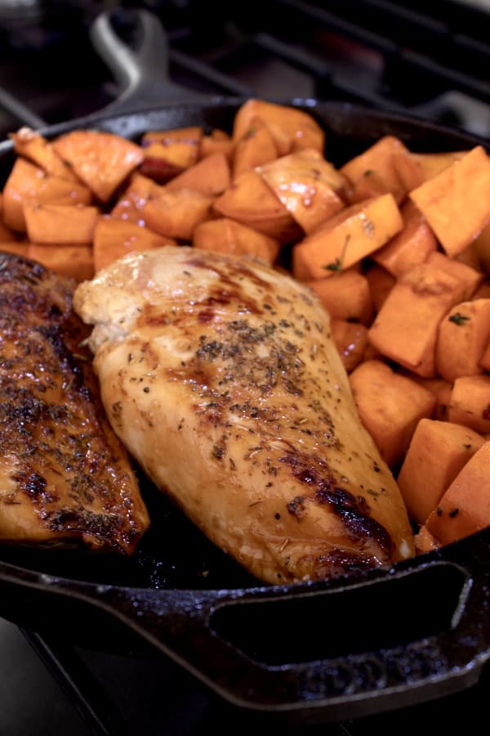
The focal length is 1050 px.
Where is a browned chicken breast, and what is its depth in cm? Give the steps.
Pixel: (243, 411)
Opposite edges: (121, 259), (366, 566)
Apparent span = √((366 - 121)² + (566 - 259)²) = 393 px
Physical span ≈ 13.7 cm
Distance from the camera = focal length × physical span / apparent span = 1050 × 13.7 / 393 = 36.6 cm
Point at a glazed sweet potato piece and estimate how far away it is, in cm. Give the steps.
Pixel: (415, 317)
Opposite edges: (397, 361), (435, 268)
Apparent span = √((435 - 397)² + (361 - 268)²) = 100 px
Physical span ≈ 4.0 cm
Distance from the camera = focal length × physical span / apparent span = 1050 × 4.0 / 100 = 42.0 cm
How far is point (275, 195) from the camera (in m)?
0.460
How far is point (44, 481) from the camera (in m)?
0.353
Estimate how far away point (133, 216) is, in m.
0.475
